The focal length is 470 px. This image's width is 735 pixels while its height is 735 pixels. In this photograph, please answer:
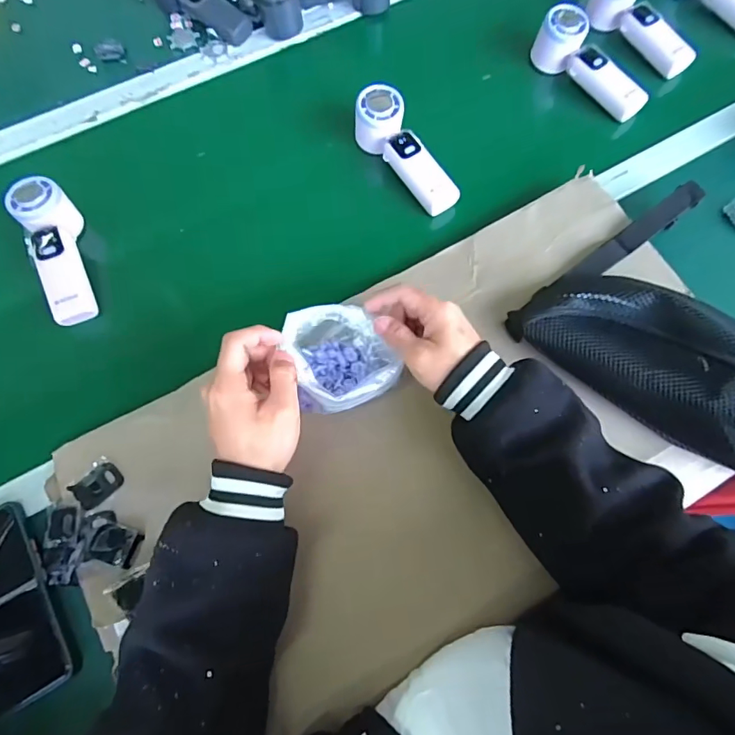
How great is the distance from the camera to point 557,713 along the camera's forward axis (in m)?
0.242

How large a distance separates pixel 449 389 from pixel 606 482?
141 millimetres

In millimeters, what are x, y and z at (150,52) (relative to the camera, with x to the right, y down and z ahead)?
(-297, -429, 641)

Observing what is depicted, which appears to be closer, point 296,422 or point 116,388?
point 296,422

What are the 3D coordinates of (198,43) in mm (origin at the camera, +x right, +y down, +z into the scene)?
(-232, -444, 644)

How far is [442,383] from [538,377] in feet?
0.257

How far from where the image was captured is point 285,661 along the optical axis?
1.297ft

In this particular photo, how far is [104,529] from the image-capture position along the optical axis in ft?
1.375

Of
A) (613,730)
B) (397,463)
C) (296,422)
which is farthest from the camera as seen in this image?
(397,463)

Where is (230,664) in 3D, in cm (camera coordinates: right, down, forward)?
(-9.6, 20.7, 32.8)

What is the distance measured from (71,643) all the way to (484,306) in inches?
19.28

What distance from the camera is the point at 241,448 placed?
0.356m

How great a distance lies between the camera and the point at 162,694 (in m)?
0.313

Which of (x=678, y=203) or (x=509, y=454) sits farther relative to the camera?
(x=678, y=203)

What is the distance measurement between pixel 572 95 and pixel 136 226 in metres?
0.614

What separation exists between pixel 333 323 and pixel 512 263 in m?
0.219

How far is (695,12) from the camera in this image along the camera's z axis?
2.222ft

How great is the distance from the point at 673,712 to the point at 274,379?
0.303 meters

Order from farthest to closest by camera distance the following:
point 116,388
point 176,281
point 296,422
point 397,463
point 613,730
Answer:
point 176,281
point 116,388
point 397,463
point 296,422
point 613,730

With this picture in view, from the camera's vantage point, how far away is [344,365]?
455 mm

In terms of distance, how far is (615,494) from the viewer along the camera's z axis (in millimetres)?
356

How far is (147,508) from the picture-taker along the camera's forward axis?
0.438 meters
